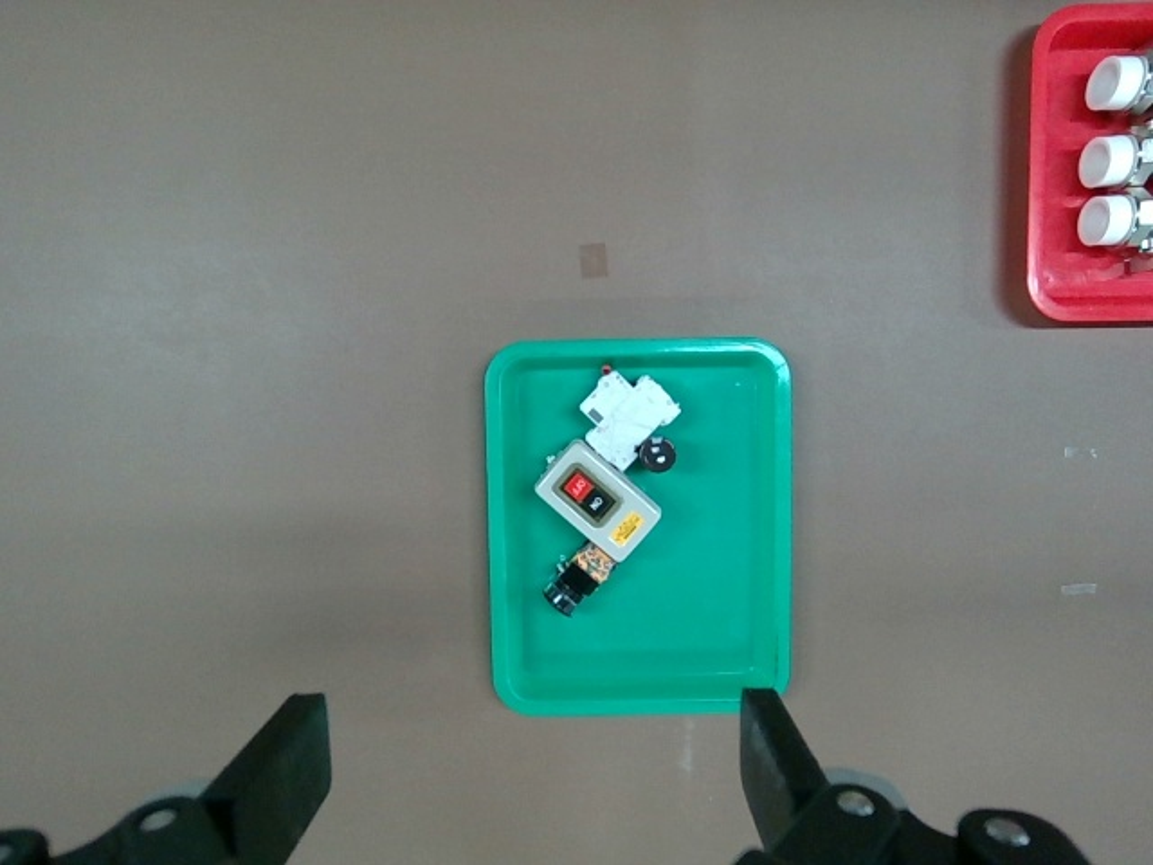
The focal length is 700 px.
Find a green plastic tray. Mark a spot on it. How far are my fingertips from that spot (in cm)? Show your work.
Where the fingertips would meet: at (538, 704), depth ≈ 16.4 cm
Green plastic tray: at (523, 541), depth ≈ 62.9 cm
Ahead = object depth - fingertip depth = 62.9 - 16.4 = 46.5 cm
Right of the fingertips ≈ -4.3 cm
Down from the fingertips ≈ 2.9 cm
Total distance = √(ahead² + right² + down²) = √(46.5² + (-4.3)² + 2.9²) = 46.8 cm
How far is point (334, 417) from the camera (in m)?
0.627
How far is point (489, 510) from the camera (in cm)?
60.8
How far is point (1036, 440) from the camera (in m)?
0.629
